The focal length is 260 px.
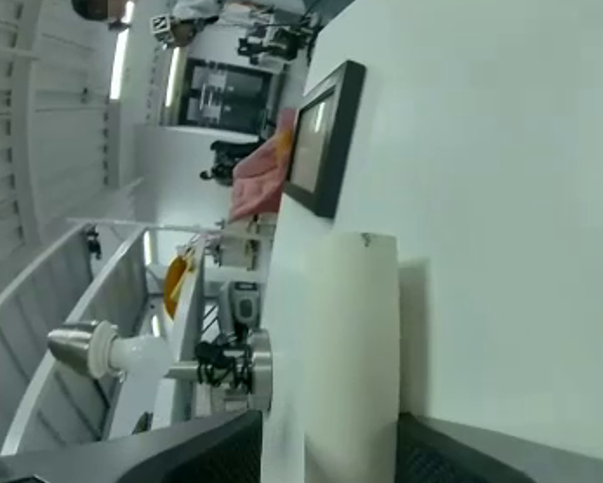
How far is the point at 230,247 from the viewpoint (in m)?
5.040

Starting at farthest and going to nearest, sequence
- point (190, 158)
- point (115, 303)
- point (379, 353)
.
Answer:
point (190, 158), point (115, 303), point (379, 353)

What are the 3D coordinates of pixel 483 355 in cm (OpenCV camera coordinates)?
(5.4, 3.3, 6.2)

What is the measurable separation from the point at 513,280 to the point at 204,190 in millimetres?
5424

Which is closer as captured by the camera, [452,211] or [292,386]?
[452,211]

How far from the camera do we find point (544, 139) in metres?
0.052

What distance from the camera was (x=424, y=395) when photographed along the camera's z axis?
78 millimetres

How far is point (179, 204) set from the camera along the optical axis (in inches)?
196.22

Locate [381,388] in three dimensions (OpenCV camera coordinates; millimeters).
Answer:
(27, 50, 78)

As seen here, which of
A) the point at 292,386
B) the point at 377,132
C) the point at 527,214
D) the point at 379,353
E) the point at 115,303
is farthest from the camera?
the point at 115,303

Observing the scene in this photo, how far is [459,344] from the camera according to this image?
7.2 centimetres

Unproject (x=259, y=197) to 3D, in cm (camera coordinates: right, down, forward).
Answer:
(-26.0, -27.8, 165.2)

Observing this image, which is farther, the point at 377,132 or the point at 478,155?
the point at 377,132

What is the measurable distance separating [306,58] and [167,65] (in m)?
2.634

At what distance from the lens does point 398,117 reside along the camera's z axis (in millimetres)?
123

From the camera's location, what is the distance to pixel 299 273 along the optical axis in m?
0.267

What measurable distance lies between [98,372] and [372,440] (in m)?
0.250

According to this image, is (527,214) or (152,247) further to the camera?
(152,247)

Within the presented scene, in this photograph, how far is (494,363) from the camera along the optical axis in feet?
0.191

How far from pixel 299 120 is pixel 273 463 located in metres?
0.473

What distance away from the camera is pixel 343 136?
0.173 meters

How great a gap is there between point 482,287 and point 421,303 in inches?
1.15

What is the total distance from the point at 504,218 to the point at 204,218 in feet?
18.177
